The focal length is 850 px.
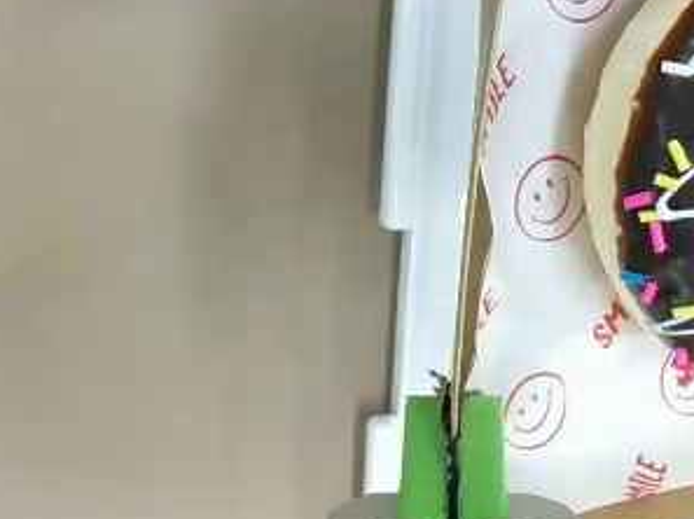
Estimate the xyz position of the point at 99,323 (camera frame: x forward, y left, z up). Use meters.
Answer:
(0.396, 0.119, -0.031)

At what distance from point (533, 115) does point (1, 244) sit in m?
0.286

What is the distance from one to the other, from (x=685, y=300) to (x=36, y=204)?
1.001ft

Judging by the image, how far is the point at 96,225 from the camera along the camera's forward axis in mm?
385

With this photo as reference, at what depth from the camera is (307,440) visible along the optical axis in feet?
1.450

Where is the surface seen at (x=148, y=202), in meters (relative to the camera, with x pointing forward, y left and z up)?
(0.390, 0.094, 0.026)

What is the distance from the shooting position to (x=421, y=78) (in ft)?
1.279

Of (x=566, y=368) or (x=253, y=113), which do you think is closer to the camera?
(x=566, y=368)

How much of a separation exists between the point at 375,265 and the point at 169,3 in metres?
0.165

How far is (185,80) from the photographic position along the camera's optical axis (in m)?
0.381

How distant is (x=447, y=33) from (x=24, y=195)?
0.217 m

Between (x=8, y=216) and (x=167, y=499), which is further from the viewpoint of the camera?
(x=167, y=499)

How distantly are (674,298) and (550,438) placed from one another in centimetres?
4.8

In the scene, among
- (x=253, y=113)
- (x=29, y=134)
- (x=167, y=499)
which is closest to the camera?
(x=29, y=134)

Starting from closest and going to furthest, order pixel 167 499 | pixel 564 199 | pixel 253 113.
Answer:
pixel 564 199, pixel 253 113, pixel 167 499

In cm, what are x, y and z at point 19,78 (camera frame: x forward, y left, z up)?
(36.0, 15.0, 8.0)

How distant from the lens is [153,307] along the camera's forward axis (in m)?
0.402

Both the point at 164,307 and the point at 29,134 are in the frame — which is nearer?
the point at 29,134

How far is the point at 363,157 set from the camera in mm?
415

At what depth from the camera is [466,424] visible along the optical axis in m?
0.135

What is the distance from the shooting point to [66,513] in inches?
16.23

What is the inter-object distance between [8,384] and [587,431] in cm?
30.0

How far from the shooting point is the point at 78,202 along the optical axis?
38.0cm
